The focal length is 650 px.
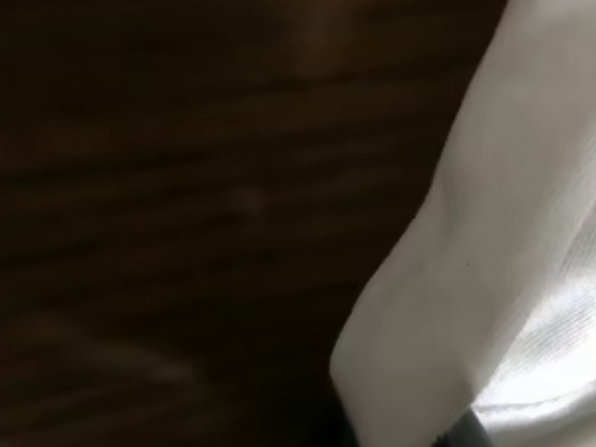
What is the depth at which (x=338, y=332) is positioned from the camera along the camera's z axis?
0.09 m

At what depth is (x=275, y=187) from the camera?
0.08m

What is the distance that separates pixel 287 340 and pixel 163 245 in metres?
0.02

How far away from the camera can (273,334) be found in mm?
91

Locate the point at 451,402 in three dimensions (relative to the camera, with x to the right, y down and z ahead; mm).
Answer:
(22, 25, 91)

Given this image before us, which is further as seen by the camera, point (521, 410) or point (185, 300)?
point (521, 410)

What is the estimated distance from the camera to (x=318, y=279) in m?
0.09

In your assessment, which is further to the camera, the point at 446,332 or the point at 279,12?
the point at 446,332

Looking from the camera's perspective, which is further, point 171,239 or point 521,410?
point 521,410

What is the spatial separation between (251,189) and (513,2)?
4.2 cm

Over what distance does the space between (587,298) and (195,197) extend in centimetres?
6.6

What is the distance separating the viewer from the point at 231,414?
0.308ft

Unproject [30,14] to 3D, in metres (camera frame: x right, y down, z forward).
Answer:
(-0.027, -0.021, 0.069)

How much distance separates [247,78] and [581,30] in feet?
0.16

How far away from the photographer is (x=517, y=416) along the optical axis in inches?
4.29

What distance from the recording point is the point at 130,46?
2.86 inches

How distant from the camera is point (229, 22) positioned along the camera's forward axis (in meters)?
0.07

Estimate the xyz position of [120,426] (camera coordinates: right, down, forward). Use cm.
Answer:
(-2.3, 2.6, 9.0)

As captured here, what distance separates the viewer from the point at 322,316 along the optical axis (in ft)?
0.30
